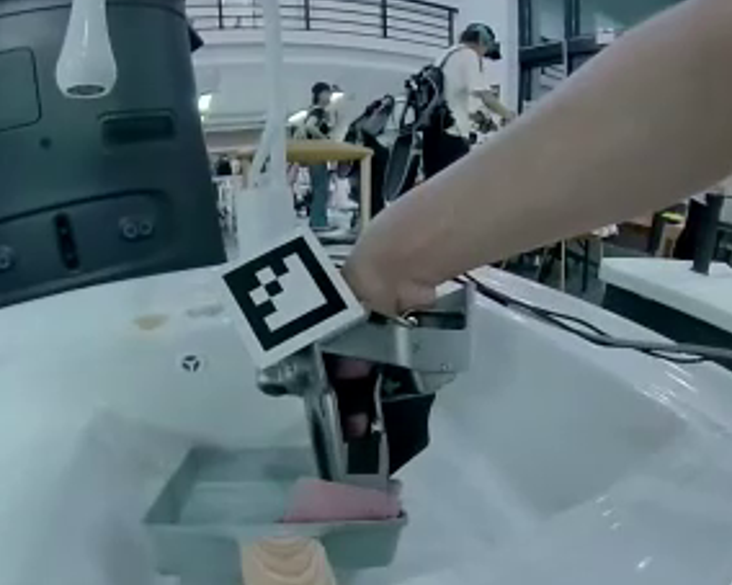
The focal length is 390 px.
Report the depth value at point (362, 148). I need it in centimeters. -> 121.5
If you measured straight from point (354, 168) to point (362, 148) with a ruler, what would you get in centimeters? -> 14.1
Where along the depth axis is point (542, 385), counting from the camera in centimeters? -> 32.2
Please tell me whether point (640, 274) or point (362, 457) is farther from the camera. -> point (640, 274)
